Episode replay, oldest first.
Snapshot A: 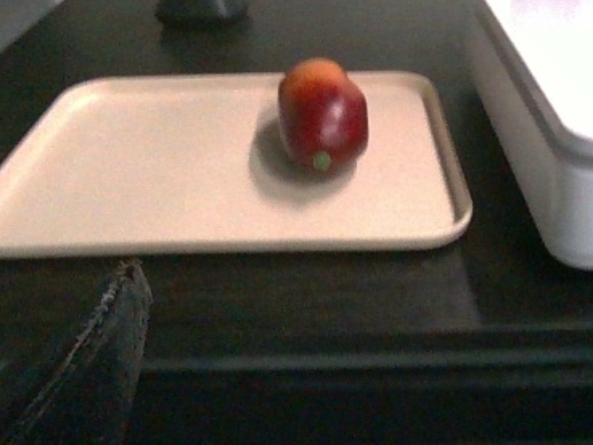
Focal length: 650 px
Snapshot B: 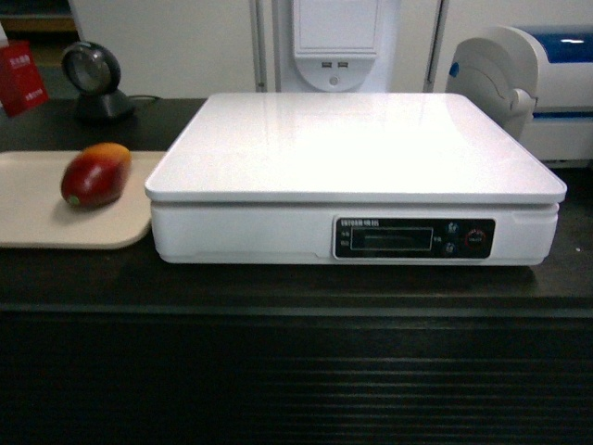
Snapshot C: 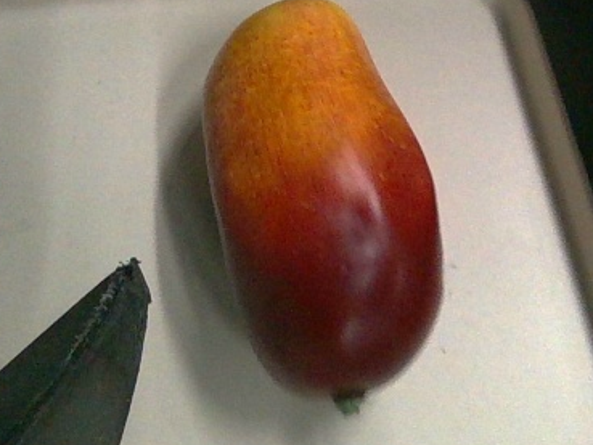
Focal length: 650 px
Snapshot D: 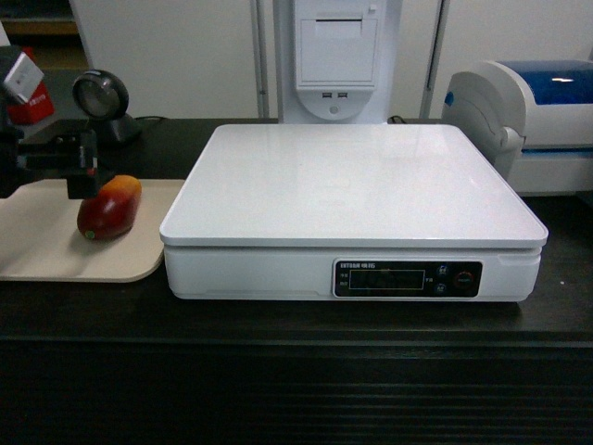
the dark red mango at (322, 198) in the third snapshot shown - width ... 0.056 m
